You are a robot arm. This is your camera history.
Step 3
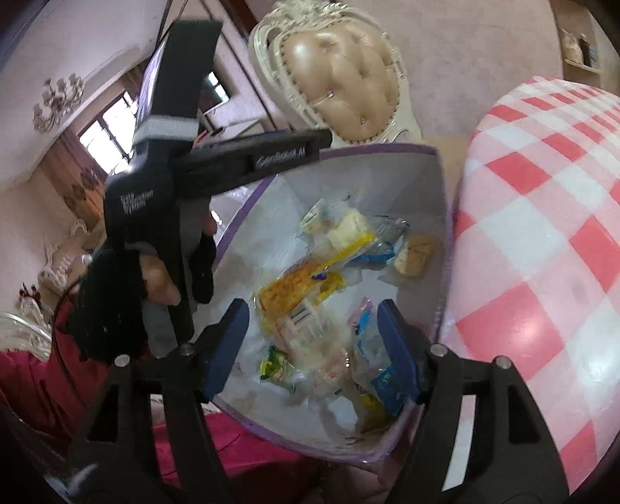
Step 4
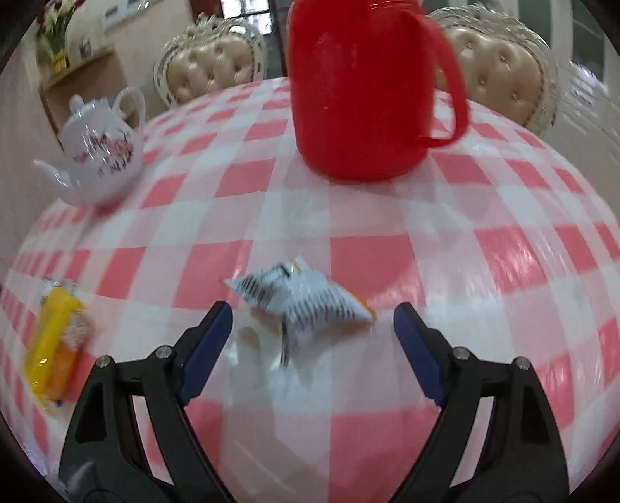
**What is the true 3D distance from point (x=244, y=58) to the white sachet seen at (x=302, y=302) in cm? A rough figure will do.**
approximately 111 centimetres

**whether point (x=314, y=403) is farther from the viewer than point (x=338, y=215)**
no

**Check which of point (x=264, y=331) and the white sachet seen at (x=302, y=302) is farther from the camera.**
point (x=264, y=331)

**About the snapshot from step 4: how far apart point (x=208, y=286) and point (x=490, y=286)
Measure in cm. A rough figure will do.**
approximately 18 centimetres

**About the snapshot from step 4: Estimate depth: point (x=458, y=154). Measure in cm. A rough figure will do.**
approximately 21 centimetres

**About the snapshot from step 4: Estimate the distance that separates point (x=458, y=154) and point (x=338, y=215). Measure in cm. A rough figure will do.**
approximately 17 centimetres

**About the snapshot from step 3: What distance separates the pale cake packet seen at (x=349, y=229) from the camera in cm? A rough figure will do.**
approximately 27 centimetres

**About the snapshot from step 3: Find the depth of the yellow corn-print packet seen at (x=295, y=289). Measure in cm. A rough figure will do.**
approximately 28 centimetres

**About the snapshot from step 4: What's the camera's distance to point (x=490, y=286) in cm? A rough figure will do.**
approximately 12 centimetres

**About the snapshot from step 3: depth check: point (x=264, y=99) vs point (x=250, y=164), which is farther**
point (x=264, y=99)

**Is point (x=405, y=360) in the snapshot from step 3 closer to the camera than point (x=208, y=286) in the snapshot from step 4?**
yes

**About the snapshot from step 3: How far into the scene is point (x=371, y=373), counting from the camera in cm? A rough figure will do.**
approximately 17 centimetres

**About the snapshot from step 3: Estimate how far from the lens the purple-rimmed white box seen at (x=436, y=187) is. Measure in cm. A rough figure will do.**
approximately 26 centimetres

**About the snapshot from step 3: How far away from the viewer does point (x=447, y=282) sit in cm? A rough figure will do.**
approximately 13 centimetres

